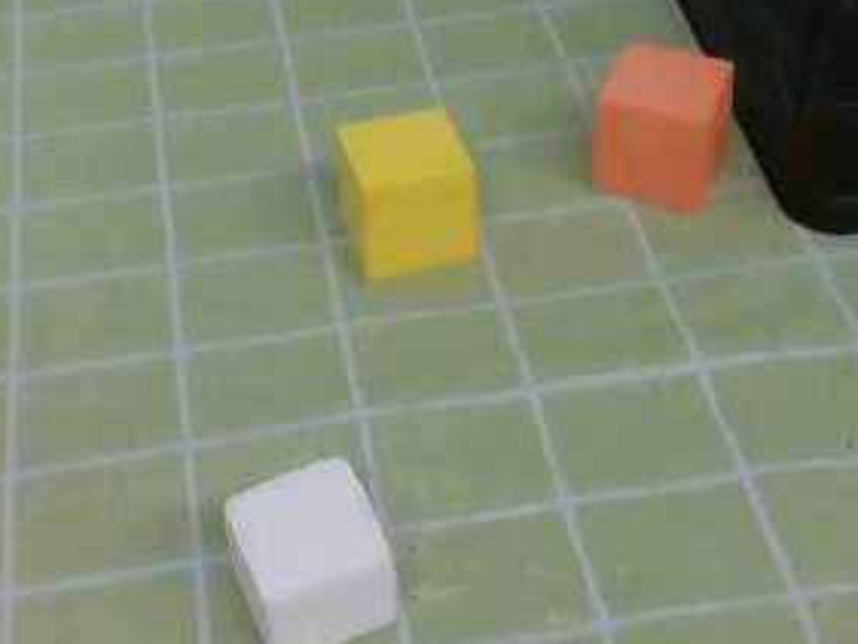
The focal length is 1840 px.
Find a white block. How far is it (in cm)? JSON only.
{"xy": [306, 538], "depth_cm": 46.2}
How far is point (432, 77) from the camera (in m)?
0.69
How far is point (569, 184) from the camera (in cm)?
62.9
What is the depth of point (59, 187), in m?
0.65
